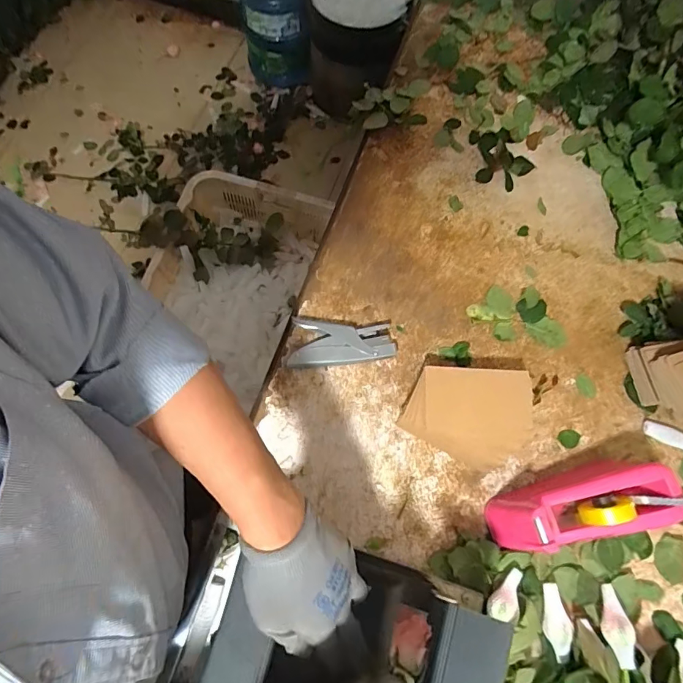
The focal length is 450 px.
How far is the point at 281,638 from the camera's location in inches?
14.67

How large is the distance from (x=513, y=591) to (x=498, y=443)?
17.4 centimetres

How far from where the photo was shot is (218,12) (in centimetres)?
154.0

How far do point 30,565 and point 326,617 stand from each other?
23.7cm

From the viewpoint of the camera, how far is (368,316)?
2.177 feet

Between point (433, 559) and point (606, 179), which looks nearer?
point (433, 559)

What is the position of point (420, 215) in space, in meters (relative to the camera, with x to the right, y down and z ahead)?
(0.128, -0.205, 0.725)

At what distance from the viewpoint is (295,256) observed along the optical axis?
1.31m

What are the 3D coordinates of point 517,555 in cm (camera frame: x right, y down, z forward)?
(22.3, 27.1, 56.6)

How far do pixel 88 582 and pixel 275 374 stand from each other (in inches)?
15.17

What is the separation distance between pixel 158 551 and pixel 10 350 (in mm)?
215

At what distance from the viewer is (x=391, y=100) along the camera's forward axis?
757 millimetres

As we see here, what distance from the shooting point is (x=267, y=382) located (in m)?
0.63

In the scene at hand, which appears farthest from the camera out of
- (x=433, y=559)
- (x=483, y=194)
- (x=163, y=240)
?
(x=163, y=240)

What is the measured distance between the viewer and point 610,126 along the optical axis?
0.78 meters

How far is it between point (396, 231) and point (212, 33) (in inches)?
54.17

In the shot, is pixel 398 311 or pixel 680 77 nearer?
pixel 398 311

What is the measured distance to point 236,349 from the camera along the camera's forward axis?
1.18 meters

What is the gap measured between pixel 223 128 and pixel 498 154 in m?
1.16

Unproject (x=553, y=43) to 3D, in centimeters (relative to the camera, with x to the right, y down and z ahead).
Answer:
(39.7, -55.9, 83.6)

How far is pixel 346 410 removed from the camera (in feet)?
2.06

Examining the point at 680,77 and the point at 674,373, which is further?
the point at 680,77

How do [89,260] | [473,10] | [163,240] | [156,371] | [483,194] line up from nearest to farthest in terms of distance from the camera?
1. [89,260]
2. [156,371]
3. [483,194]
4. [473,10]
5. [163,240]
